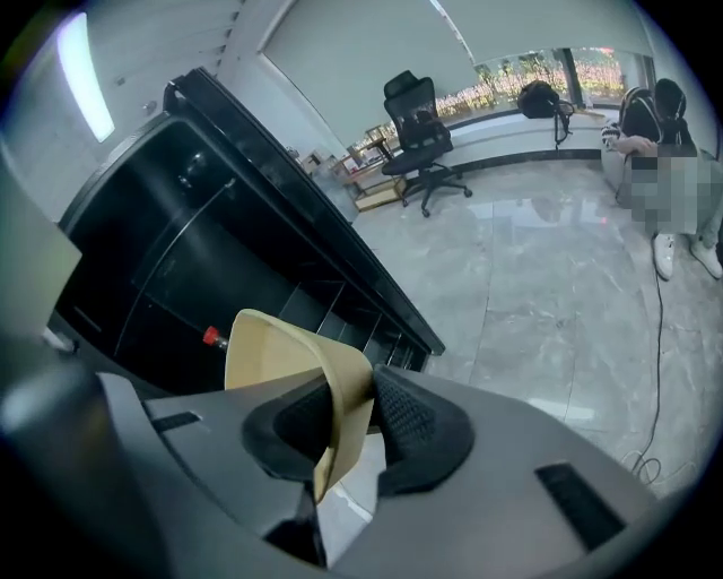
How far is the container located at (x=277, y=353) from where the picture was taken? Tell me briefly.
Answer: Looks like 14.6 cm.
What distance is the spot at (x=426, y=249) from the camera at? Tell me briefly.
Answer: Its depth is about 104.6 cm.
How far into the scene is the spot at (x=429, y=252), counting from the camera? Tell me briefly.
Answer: The depth is 101.3 cm.
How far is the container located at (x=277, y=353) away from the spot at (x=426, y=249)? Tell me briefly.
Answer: Estimated: 107.1 cm.
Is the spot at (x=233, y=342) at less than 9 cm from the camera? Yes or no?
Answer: no
